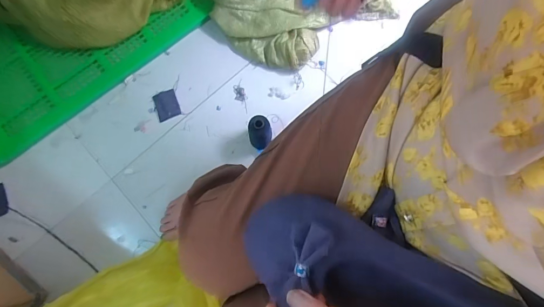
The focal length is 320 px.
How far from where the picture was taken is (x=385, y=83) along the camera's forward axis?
36.1 cm

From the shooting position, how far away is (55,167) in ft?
2.667

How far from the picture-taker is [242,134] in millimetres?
855

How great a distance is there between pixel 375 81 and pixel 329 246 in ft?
0.675

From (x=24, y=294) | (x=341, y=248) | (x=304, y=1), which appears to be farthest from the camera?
(x=24, y=294)

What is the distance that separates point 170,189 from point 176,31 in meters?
0.449

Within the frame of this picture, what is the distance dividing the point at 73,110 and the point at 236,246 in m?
0.749

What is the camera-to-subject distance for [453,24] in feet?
0.866

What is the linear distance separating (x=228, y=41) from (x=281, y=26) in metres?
0.154

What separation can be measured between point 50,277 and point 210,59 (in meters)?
0.676

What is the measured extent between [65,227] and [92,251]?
91 mm

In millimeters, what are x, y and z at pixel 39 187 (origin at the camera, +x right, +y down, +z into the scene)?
(-577, 84, 800)

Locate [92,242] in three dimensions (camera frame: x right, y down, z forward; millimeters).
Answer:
(-439, 219, 791)

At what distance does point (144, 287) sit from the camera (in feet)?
2.200

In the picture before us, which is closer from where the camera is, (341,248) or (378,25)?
(341,248)

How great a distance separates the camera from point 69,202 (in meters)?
0.804

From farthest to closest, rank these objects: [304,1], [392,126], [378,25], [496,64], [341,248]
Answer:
[378,25]
[304,1]
[392,126]
[341,248]
[496,64]

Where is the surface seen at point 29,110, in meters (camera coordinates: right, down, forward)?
(-0.640, -0.113, 0.852)

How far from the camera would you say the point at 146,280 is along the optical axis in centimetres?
68.5

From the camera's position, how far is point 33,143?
0.826 m

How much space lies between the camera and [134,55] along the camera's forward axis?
0.906 meters

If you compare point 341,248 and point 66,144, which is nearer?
point 341,248
